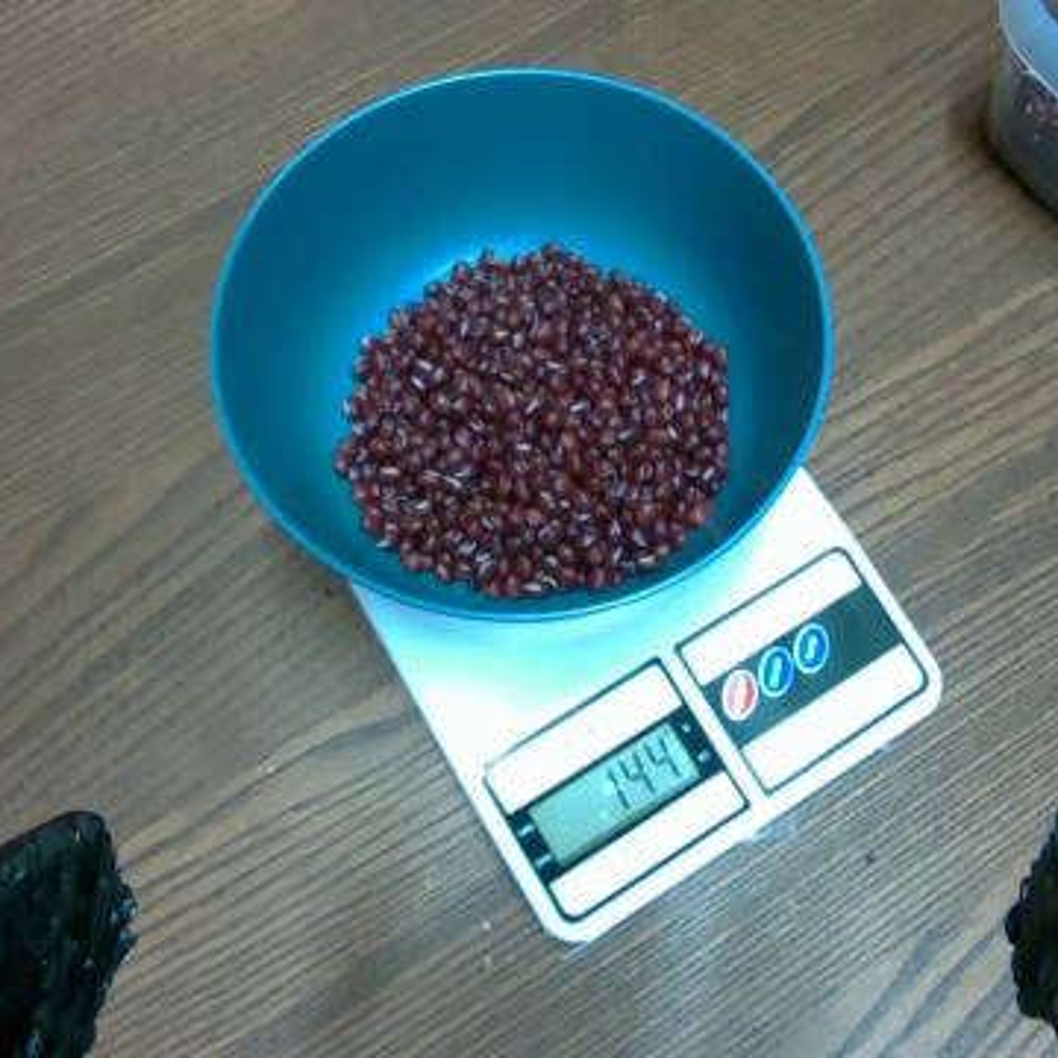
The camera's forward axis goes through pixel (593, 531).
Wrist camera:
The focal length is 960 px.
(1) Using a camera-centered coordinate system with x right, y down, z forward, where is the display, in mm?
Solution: 8, 83, 303
